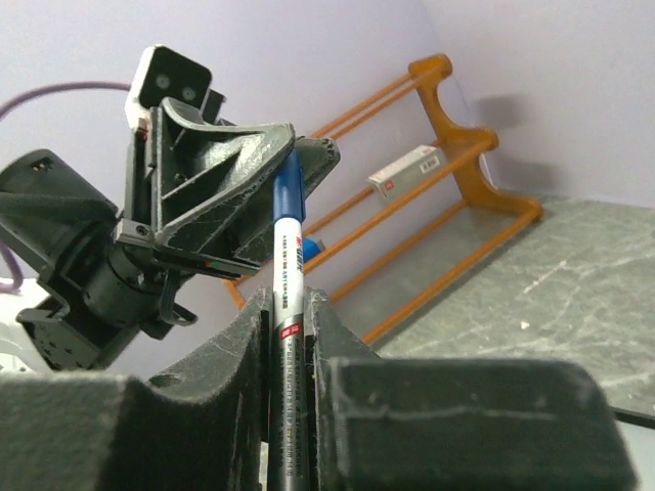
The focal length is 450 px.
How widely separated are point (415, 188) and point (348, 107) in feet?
0.66

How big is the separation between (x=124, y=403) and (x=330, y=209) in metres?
0.76

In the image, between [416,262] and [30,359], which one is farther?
[416,262]

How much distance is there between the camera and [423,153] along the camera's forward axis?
28.70 inches

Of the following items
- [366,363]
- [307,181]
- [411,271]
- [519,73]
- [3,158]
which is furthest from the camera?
[411,271]

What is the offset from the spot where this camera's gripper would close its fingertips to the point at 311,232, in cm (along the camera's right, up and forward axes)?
(-1.8, 4.1, 63.5)

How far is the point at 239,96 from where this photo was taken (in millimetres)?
719

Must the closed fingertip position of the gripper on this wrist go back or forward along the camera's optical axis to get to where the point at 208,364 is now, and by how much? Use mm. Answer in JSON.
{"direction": "back", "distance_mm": 65}

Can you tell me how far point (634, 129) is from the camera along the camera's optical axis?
0.60m

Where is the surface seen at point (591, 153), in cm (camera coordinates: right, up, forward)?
(40.2, 14.0, 68.6)

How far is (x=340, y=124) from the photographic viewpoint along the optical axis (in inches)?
30.10

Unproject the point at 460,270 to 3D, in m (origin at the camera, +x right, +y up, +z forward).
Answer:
(0.209, -0.040, 0.709)

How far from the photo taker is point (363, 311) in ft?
2.54

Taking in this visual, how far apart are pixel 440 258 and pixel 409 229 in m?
0.10

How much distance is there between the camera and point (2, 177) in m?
0.25

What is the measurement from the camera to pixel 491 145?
2.383 feet

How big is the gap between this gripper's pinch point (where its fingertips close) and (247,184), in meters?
0.06

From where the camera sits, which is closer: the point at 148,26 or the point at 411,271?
the point at 148,26

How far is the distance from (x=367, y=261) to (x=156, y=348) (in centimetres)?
41.5

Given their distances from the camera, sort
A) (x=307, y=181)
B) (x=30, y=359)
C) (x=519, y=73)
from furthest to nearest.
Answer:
1. (x=519, y=73)
2. (x=30, y=359)
3. (x=307, y=181)

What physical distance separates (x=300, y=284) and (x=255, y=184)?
59 mm

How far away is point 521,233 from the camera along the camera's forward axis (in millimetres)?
747

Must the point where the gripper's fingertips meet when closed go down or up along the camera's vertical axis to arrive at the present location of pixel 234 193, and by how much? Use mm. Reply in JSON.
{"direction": "up", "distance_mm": 40}

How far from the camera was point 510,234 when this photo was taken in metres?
0.73

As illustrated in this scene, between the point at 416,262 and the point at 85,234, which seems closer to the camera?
the point at 85,234

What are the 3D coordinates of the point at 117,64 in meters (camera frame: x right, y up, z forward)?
(-0.317, 0.272, 0.652)

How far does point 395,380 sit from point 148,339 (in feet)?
2.61
